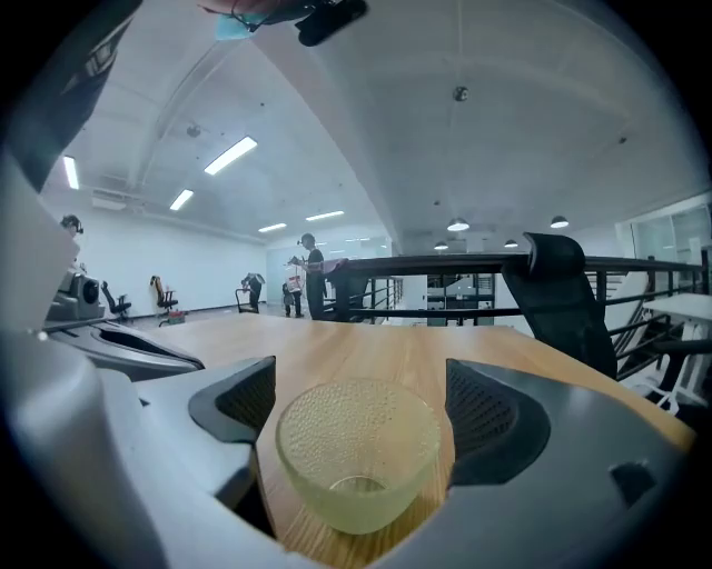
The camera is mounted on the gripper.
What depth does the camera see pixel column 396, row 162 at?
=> 109.5 inches
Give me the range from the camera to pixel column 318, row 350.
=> 15.2 inches
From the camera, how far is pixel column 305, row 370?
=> 11.3 inches
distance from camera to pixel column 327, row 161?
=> 116.7 inches
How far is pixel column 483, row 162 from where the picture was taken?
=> 93.3 inches
